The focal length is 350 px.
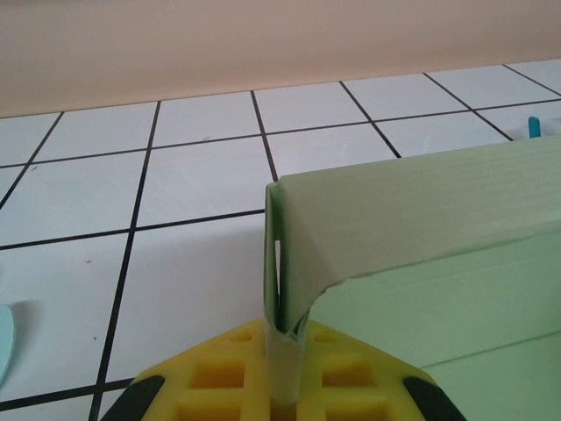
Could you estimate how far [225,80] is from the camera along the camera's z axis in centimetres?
39.8

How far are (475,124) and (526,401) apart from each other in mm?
240

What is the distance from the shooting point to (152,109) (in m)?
0.35

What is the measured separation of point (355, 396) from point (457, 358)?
11.9 centimetres

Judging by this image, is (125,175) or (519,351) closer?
(519,351)

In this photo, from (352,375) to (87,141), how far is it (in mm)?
321

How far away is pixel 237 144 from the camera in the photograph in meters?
0.30

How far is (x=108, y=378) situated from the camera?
153 millimetres

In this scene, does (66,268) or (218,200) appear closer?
(66,268)

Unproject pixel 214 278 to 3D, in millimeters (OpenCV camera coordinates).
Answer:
(-36, 37, 192)

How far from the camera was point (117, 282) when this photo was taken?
19.2 centimetres

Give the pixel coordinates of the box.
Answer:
(421, 263)

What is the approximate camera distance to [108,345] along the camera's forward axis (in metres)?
0.17

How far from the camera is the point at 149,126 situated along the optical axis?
327 mm

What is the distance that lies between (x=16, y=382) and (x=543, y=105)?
1.457ft

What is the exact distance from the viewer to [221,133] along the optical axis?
1.021 ft

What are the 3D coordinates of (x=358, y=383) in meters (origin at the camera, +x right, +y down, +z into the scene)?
(0.016, 0.035, 0.070)

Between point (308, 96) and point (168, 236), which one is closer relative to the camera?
point (168, 236)
